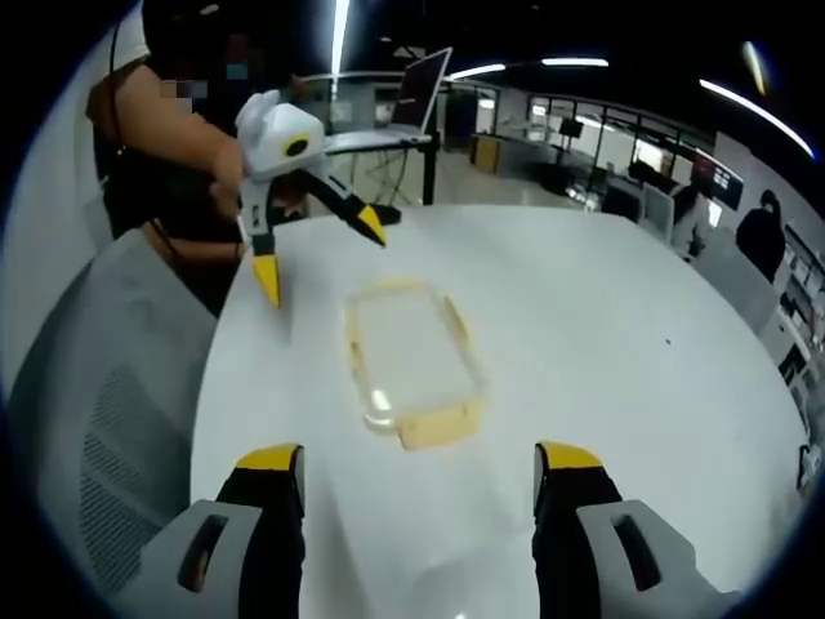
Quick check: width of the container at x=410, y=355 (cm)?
11.4 centimetres.
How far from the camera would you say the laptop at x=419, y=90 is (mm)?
509 millimetres.
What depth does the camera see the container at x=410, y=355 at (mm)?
255 millimetres.
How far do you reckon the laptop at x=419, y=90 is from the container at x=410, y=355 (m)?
0.654 metres.
